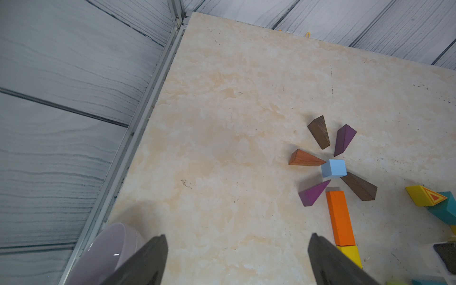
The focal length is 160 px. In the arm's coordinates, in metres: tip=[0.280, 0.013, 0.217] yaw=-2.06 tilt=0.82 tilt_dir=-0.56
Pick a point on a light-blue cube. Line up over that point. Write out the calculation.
Light-blue cube: pixel (333, 168)
Spot straight below the gripper: (225, 223)
Offset right in the picture ≈ 0.202 m
Offset up in the picture ≈ 0.089 m
Picture right, in the arm's axes = (cos(yaw), sin(yaw)) = (cos(-2.06), sin(-2.06)) = (-0.470, -0.883)
Picture up, in the arm's axes = (-sin(yaw), cos(yaw)) = (0.883, -0.470)
Move = offset right * picture right + offset up * picture up = 0.202 * (-0.470, -0.883) + 0.089 * (0.883, -0.470) = (-0.016, -0.220) m
Target = tip + move = (0.280, 0.013) + (-0.016, -0.220) = (0.264, -0.207) m
Length of the move = sqrt((-0.016)^2 + (-0.220)^2) = 0.221 m
Lined up before moving (within 0.02 m)? 0.221 >= 0.02, so no
